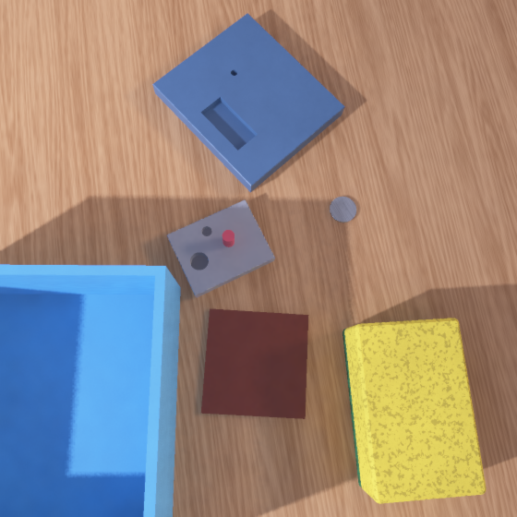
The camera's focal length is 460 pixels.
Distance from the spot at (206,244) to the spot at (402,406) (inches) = 7
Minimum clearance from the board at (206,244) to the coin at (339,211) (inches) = 2
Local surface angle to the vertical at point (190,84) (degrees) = 90
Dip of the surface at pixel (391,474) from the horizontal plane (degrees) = 0
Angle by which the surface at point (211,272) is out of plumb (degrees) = 90
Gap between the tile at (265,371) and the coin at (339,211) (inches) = 3
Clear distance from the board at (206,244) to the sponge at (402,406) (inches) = 3
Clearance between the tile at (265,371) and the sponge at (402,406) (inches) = 1
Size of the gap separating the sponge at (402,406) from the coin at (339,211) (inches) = 3
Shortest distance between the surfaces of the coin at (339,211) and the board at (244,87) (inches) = 2
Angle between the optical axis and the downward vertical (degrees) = 14
